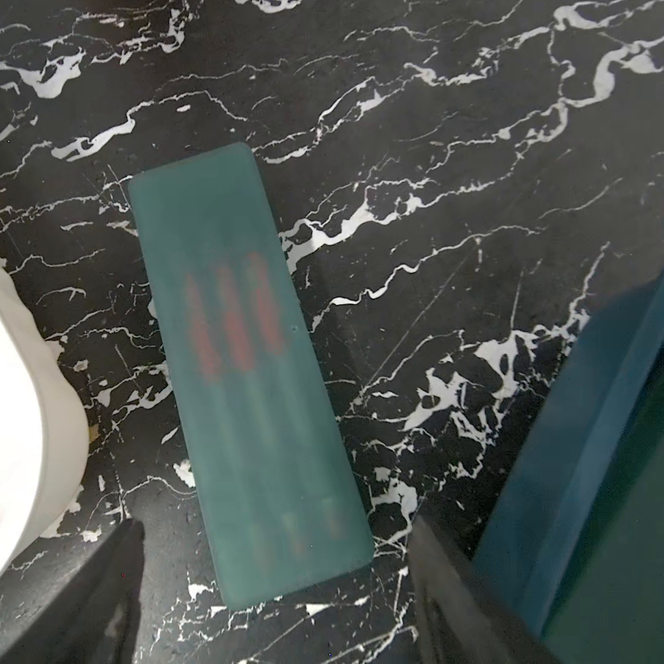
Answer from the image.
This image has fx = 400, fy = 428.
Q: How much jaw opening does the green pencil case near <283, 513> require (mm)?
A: roughly 65 millimeters
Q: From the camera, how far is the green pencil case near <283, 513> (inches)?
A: roughly 6.7 inches
